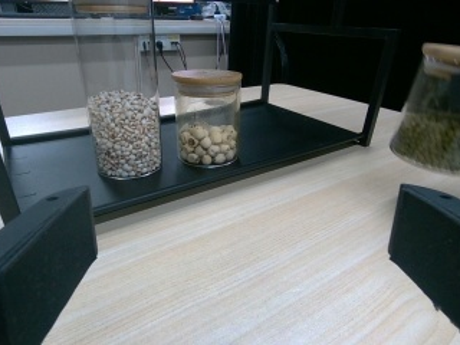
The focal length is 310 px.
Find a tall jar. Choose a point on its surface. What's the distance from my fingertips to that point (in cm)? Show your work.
Where the fingertips would meet: at (243, 193), depth ≈ 11.4 cm
Tall jar: at (112, 22), depth ≈ 24.6 cm
Forward = object depth − fingertip depth = 24.6 − 11.4 = 13.2 cm
Right of the fingertips ≈ -9.2 cm
Down from the fingertips ≈ -12.7 cm
Straight-line distance = √(forward² + right² + down²) = √(13.2² + (-9.2)² + (-12.7)²) = 20.5 cm
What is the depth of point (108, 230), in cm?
25.0
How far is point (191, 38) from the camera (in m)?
2.204
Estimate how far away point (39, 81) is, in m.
1.686
